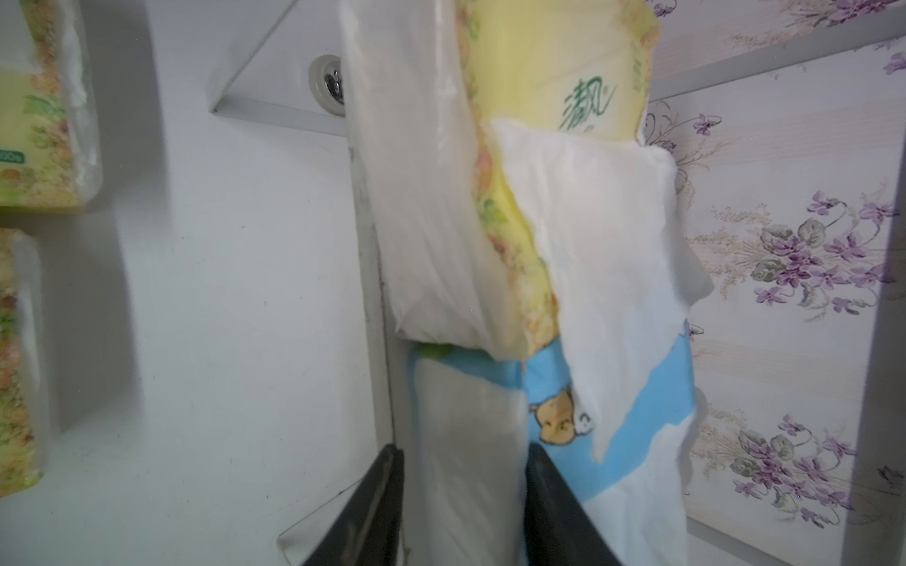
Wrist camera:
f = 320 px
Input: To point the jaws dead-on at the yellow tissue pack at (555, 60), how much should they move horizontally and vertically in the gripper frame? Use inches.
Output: Right: 1.1 inches, up: 3.9 inches
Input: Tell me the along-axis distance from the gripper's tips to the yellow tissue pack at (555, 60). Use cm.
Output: 4.7 centimetres
